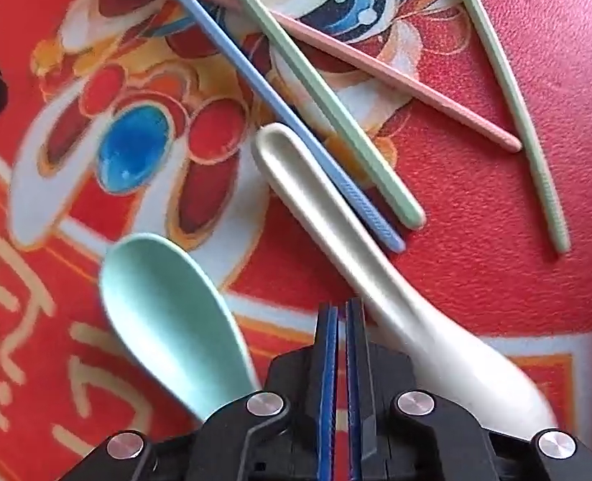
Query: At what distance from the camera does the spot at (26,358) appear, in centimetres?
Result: 16.0
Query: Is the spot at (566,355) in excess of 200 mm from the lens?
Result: No
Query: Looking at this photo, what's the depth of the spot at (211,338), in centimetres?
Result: 13.7
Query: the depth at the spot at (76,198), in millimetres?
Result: 170
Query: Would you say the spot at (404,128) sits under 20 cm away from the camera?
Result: Yes
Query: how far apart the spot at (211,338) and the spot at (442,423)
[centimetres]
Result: 8.2
